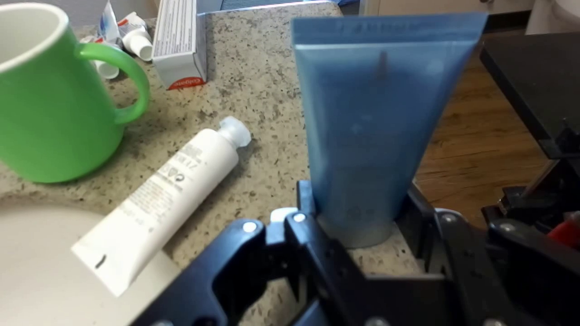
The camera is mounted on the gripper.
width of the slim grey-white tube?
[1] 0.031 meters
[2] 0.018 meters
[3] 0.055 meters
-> 1
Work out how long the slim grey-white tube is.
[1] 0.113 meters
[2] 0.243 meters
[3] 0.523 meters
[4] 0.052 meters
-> 1
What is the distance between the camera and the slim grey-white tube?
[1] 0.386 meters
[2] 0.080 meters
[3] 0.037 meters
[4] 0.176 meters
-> 4
